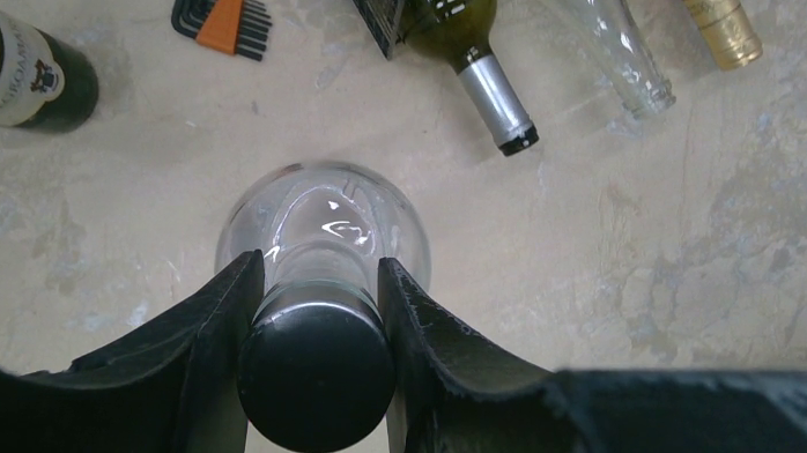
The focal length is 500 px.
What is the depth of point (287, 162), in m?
0.402
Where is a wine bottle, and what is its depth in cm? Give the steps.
Location: (451, 1)
Edges: (403, 38), (495, 9)
Span in pixels = √((495 − 403)² + (38 − 9)²) = 96 px
Physical span ≈ 6.4 cm
Distance = focal length × physical span / span in pixels = 500 × 6.4 / 96 = 33.3 cm
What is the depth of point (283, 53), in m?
0.402
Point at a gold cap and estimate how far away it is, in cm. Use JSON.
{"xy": [717, 10], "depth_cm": 35.7}
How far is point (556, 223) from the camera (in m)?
0.403
